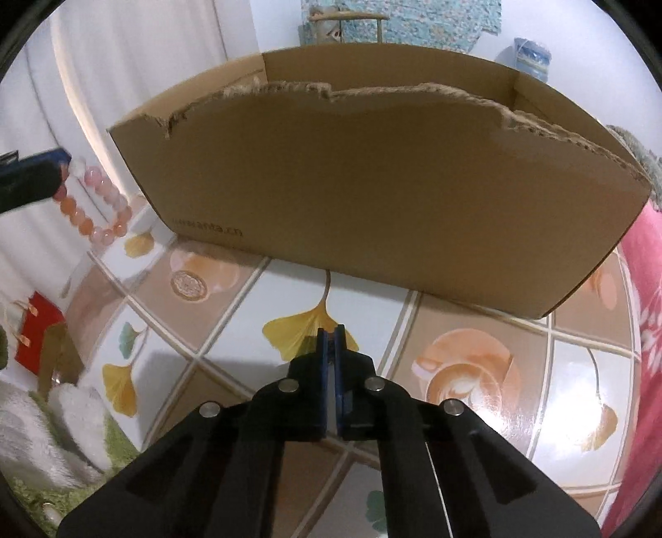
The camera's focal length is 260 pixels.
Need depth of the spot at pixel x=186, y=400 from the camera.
11.4 centimeters.
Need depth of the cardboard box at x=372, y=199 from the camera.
9.6 centimeters.
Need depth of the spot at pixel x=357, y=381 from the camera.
8.4 centimeters.
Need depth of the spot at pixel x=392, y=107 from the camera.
6.2 centimeters.
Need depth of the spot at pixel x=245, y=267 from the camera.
16.4 centimeters.
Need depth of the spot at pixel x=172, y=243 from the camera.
18.8 centimeters.
